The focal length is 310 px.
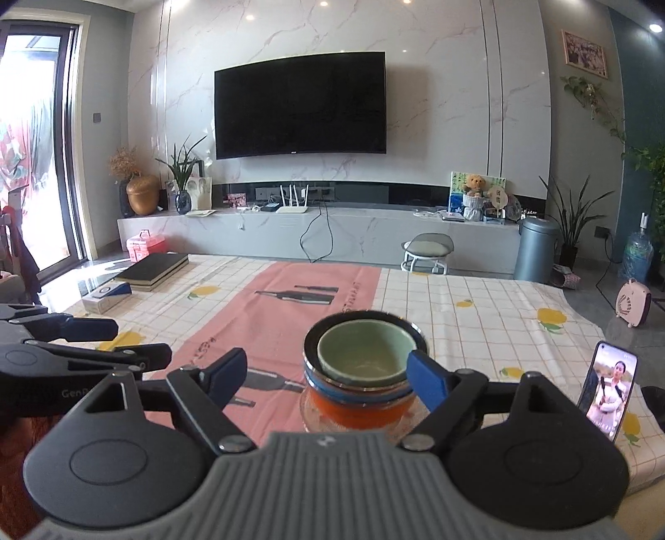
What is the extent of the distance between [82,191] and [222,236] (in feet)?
4.628

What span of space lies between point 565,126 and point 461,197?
1021 millimetres

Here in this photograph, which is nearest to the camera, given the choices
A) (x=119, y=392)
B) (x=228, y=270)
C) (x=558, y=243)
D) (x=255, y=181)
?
(x=119, y=392)

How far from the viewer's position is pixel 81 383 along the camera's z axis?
0.353 feet

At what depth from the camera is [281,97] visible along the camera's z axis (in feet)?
5.780

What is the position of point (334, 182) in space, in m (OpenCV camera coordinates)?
(0.046, -0.649, 2.027)

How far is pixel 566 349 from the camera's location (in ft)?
1.413

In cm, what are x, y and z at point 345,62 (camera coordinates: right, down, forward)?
(10.9, -134.1, 159.1)

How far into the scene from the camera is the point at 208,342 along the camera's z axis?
49.2cm

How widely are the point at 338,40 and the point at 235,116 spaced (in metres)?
0.881

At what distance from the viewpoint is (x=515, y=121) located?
1.583 m

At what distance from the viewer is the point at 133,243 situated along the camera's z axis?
2000 mm

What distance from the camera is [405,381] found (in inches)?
10.07

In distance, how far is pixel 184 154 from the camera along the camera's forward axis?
2.109 m

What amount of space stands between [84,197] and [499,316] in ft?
9.528

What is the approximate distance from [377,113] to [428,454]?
6.453ft

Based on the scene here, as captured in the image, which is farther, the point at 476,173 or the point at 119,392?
the point at 476,173

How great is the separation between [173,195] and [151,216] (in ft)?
0.805

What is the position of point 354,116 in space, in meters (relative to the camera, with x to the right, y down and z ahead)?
(0.164, -1.006, 1.729)

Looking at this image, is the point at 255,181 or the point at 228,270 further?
the point at 255,181

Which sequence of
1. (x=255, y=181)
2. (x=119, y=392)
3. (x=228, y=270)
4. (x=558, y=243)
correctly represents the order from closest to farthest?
1. (x=119, y=392)
2. (x=228, y=270)
3. (x=558, y=243)
4. (x=255, y=181)

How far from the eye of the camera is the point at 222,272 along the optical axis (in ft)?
2.551

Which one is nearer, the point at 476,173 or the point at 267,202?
the point at 476,173
